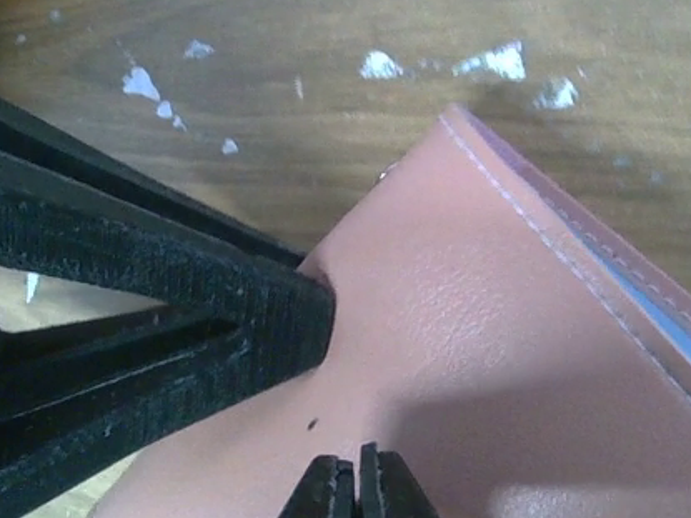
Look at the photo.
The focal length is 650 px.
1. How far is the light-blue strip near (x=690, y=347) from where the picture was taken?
approx. 0.087 metres
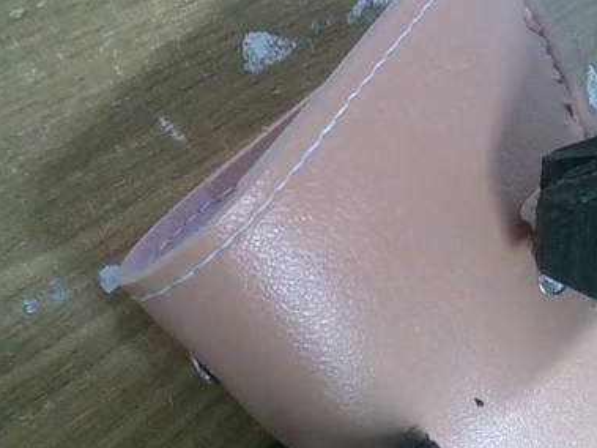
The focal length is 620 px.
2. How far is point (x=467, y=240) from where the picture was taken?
approx. 0.091 metres
